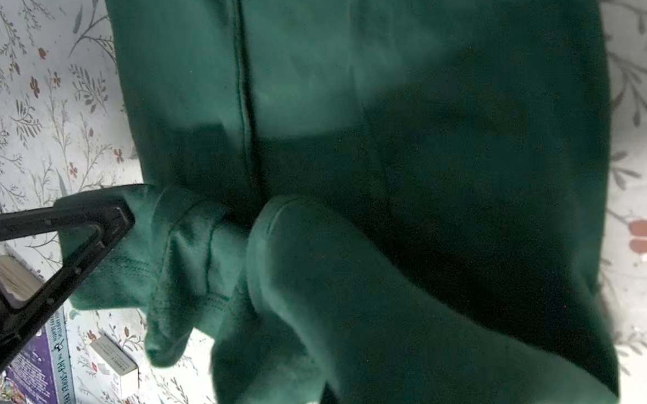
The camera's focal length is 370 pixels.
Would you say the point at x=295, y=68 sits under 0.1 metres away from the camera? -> No
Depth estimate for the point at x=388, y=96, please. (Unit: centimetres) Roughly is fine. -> Approx. 14 centimetres
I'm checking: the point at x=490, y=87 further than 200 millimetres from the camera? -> No
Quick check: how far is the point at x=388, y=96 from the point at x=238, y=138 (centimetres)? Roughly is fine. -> Approx. 10 centimetres
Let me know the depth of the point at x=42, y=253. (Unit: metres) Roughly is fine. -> Approx. 0.47 metres
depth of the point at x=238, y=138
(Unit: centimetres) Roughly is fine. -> Approx. 21 centimetres
